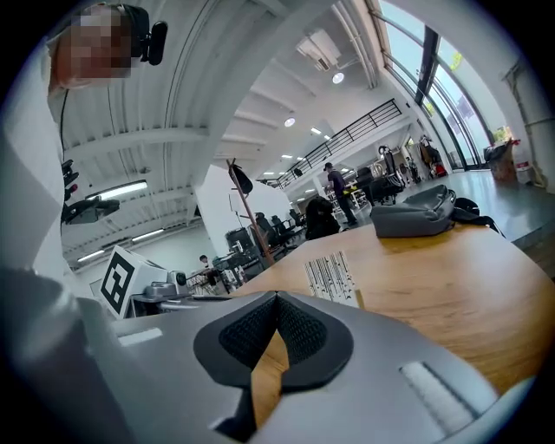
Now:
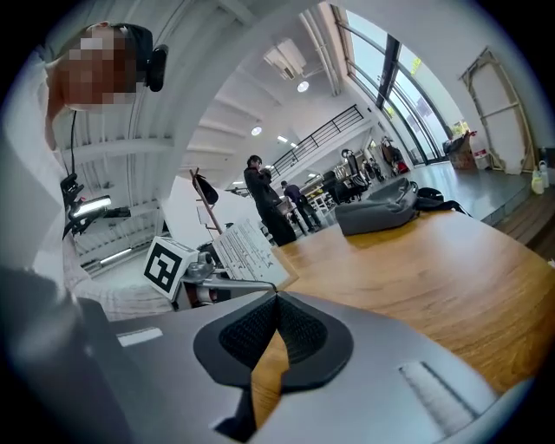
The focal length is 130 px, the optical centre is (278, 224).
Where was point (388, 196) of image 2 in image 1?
[425, 202]
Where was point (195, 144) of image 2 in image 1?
[230, 134]
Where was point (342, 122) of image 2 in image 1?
[379, 117]
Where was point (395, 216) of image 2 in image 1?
[431, 224]
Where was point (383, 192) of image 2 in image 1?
[420, 197]
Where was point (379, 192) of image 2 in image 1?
[416, 197]
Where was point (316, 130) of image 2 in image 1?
[352, 123]
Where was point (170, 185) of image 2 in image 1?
[204, 172]
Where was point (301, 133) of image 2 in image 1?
[335, 125]
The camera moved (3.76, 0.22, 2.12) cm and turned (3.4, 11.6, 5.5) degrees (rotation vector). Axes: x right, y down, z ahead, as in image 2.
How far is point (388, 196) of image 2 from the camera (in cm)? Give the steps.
Same point in image 1: (425, 202)
Lens distortion: too large to triangulate
Depth ≈ 56.9 cm
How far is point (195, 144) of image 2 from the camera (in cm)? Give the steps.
Same point in image 1: (230, 134)
Lens distortion: too large to triangulate
Depth ≈ 426.8 cm
